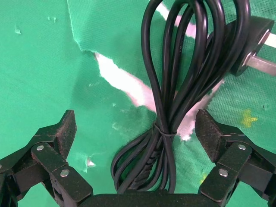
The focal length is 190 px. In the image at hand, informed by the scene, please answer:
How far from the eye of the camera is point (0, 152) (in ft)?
0.763

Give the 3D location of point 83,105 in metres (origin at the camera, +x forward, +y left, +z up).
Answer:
(0.182, 0.054, -0.002)

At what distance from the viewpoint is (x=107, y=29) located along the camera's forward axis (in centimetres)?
15.2

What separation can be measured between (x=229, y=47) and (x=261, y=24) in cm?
2.0

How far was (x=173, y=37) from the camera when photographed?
0.465 ft

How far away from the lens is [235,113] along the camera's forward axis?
156 mm

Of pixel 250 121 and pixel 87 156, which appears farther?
pixel 87 156

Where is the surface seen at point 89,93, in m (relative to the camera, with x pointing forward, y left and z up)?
(0.176, 0.046, 0.010)

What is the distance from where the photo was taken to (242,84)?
0.147 m

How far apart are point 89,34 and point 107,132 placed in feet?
0.307

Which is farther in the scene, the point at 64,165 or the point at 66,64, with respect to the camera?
the point at 66,64

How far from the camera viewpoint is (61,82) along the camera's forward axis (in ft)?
0.582

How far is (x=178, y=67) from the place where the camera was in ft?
0.469

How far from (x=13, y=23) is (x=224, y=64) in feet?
0.591

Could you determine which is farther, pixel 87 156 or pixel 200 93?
pixel 87 156

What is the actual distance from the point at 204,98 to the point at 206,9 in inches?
2.57

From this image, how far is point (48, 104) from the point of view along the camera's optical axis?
190 mm
